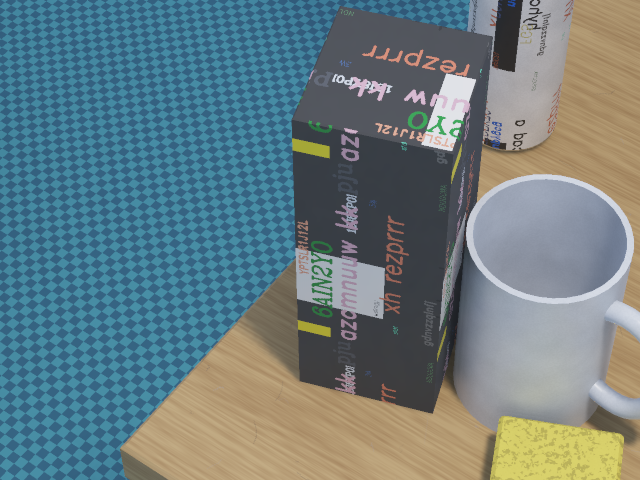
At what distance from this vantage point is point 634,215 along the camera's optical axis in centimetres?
89.7

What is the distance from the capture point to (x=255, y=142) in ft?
6.20

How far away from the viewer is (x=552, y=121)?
36.19 inches

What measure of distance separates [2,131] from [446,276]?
4.060 feet

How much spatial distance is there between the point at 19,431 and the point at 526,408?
95.2 cm

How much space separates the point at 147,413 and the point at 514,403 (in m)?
0.92

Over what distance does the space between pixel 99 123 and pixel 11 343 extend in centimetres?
31.2

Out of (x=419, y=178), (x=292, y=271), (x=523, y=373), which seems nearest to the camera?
(x=419, y=178)

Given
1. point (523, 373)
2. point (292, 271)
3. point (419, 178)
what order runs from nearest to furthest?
point (419, 178) < point (523, 373) < point (292, 271)

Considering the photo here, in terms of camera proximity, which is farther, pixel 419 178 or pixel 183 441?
pixel 183 441

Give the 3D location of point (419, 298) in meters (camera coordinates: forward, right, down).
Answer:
(0.751, 0.044, 0.026)

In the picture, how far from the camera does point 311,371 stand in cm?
82.1

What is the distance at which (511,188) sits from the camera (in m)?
0.77

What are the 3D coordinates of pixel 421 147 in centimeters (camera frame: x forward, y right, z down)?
(67.5, 4.1, -3.7)

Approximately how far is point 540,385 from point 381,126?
0.537ft

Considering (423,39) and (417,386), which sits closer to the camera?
(423,39)

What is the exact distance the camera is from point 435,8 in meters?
2.02

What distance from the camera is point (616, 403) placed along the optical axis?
78.6cm

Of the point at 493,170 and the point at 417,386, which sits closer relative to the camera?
the point at 417,386

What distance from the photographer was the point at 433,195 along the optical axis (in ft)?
2.28

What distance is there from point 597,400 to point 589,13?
11.52 inches

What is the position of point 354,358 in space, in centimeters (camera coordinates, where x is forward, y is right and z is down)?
(80.2, 1.6, 5.6)

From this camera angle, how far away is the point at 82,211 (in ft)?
5.99
